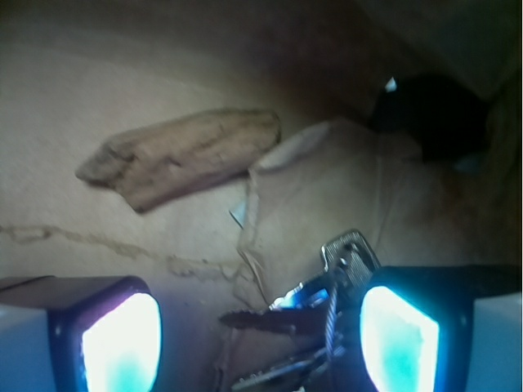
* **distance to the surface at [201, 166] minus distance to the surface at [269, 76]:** -0.022m
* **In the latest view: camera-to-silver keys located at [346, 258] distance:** 0.100m
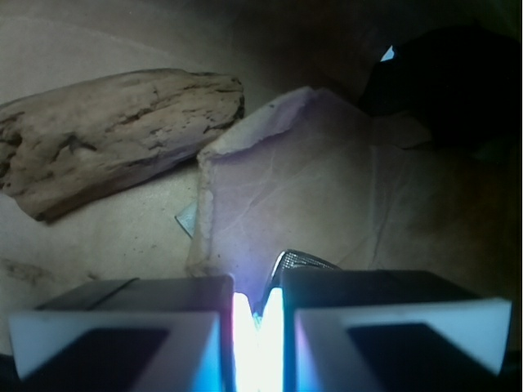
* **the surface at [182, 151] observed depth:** 0.061m
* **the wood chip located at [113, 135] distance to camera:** 0.053m
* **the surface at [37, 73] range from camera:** 0.062m
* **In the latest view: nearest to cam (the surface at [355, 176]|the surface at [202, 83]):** the surface at [202, 83]
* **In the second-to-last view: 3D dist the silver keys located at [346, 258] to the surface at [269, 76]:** 0.076m
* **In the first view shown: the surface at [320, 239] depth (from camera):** 0.101m
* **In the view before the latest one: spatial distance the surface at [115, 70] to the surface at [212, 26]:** 0.039m
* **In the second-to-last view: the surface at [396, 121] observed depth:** 0.101m
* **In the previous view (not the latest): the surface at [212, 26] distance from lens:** 0.095m
